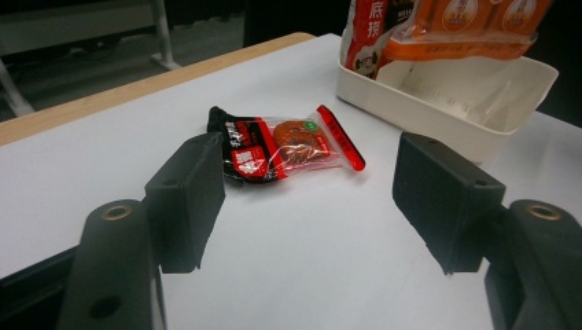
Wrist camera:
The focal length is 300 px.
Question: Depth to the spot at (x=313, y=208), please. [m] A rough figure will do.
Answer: about 0.28 m

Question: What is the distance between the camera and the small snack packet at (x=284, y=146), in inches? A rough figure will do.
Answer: about 12 in

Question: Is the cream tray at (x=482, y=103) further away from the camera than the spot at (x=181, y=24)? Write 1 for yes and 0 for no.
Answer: 0

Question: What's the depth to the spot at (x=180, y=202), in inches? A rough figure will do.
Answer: about 3 in

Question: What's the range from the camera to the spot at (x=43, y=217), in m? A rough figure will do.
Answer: about 0.24 m

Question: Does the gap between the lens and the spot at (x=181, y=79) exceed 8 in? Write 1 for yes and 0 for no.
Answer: 1

